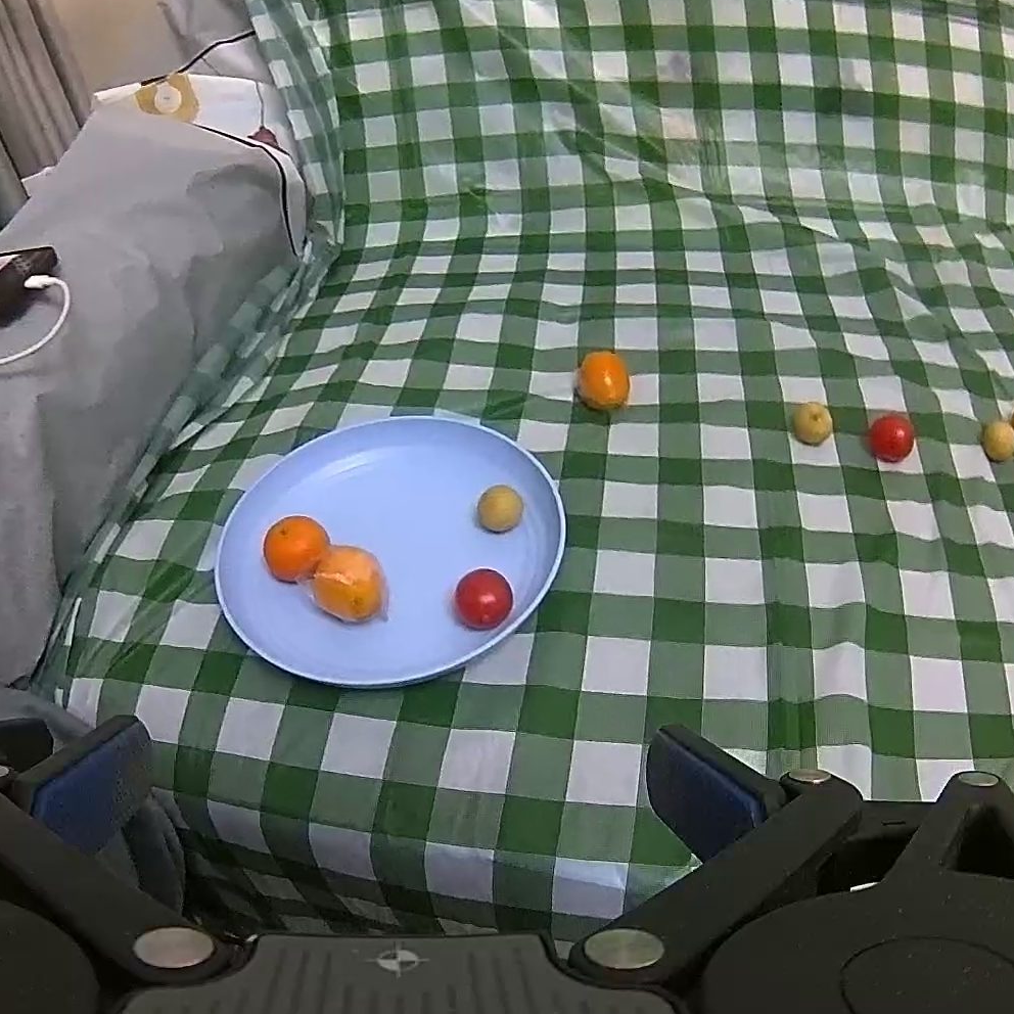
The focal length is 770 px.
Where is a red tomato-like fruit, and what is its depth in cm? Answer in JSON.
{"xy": [889, 438], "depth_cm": 41.3}
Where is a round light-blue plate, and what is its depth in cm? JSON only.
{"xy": [375, 466], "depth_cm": 49.1}
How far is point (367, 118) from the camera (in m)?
0.681
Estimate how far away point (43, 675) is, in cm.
43.2
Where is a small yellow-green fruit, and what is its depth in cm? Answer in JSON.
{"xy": [811, 422], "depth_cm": 43.5}
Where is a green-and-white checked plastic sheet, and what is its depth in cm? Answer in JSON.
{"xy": [765, 200], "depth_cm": 60.3}
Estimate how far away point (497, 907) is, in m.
0.328
